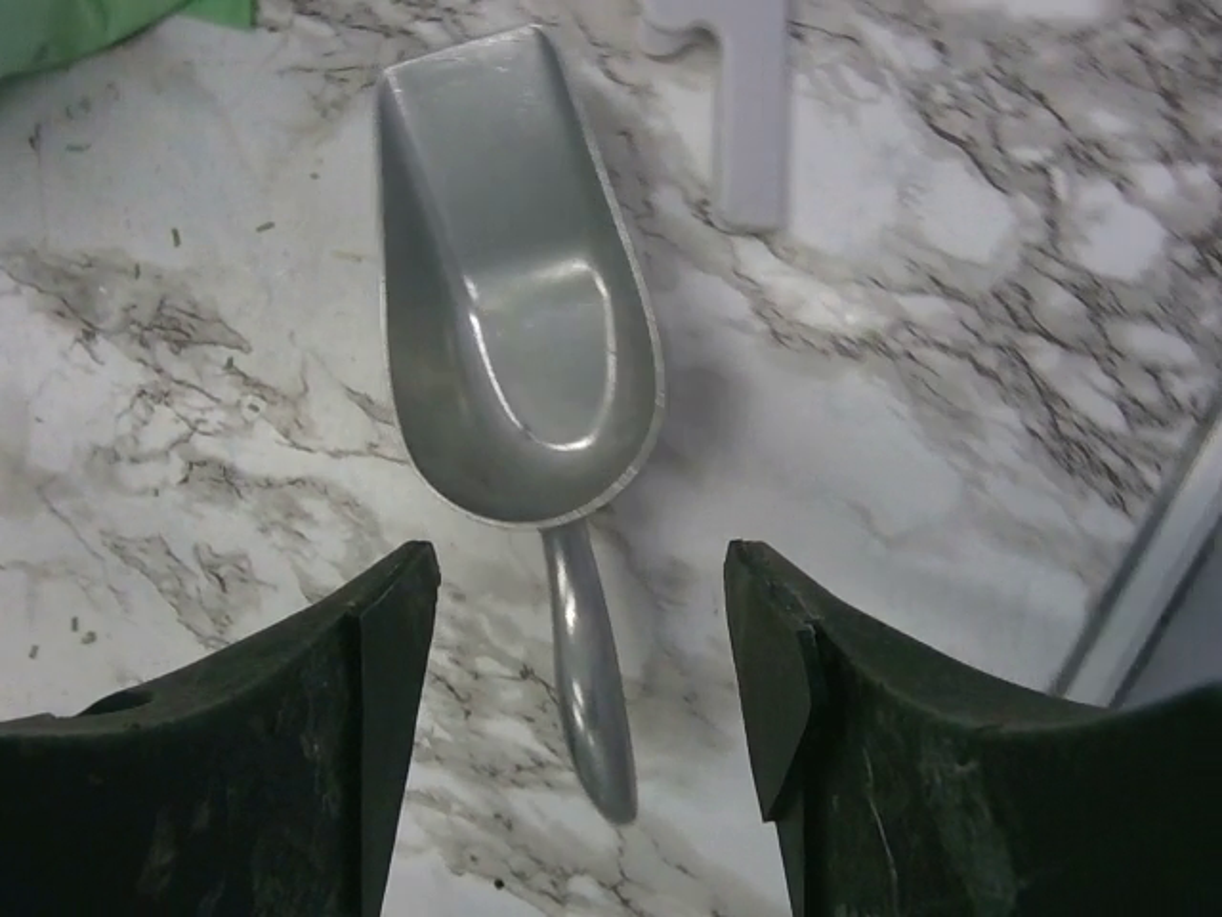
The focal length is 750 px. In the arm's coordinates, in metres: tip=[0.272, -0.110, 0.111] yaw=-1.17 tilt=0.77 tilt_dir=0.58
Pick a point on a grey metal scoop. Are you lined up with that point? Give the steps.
Grey metal scoop: at (524, 352)
Spot straight below the gripper: (641, 478)
Offset right in the image ≈ -0.040 m
Offset up in the image ≈ 0.042 m
Image right, in the arm's axes = (cos(yaw), sin(yaw)) = (cos(-1.17), sin(-1.17)) = (0.390, -0.921)
Image up, in the arm's axes = (-sin(yaw), cos(yaw)) = (0.921, 0.390)
Move = offset right × image right + offset up × image up = -0.040 × (0.390, -0.921) + 0.042 × (0.921, 0.390) = (0.023, 0.053) m
Target = tip + move = (0.272, -0.110) + (0.023, 0.053) = (0.295, -0.057) m
Distance to move = √(0.023² + 0.053²) = 0.058 m
Lined up (within 0.02 m)? 0.058 ≥ 0.02, so no
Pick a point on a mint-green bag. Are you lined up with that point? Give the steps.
Mint-green bag: at (44, 33)
Spot straight below the gripper: (641, 478)
Offset right in the image ≈ -0.212 m
Offset up in the image ≈ 0.156 m
Image right, in the arm's axes = (cos(yaw), sin(yaw)) = (cos(-1.17), sin(-1.17)) = (0.390, -0.921)
Image up, in the arm's axes = (-sin(yaw), cos(yaw)) = (0.921, 0.390)
Move = offset right × image right + offset up × image up = -0.212 × (0.390, -0.921) + 0.156 × (0.921, 0.390) = (0.061, 0.256) m
Target = tip + move = (0.272, -0.110) + (0.061, 0.256) = (0.333, 0.146) m
Distance to move = √(0.061² + 0.256²) = 0.263 m
Lined up (within 0.02 m)? 0.263 ≥ 0.02, so no
